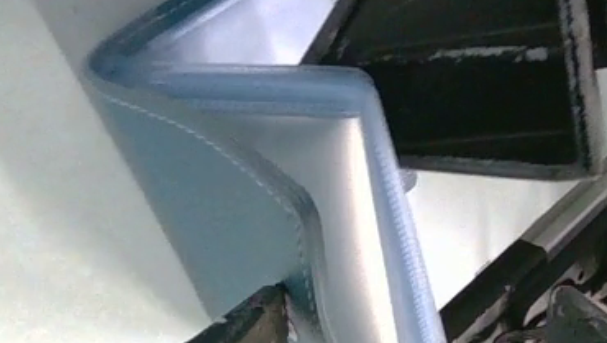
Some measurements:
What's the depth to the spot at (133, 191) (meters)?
0.193 m

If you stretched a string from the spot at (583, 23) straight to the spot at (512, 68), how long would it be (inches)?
0.9 in

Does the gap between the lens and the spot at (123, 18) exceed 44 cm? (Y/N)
N

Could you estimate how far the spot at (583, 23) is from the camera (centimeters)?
11.5 cm

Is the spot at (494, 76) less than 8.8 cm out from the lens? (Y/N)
N

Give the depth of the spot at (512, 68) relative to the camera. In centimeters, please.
13.5 cm

